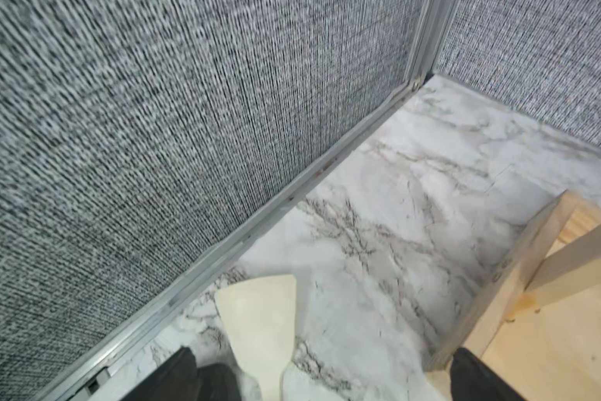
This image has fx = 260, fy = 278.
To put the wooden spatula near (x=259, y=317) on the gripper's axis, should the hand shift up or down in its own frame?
down
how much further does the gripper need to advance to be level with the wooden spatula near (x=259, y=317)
99 millimetres
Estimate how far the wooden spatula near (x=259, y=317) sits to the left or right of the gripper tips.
left 50 millimetres
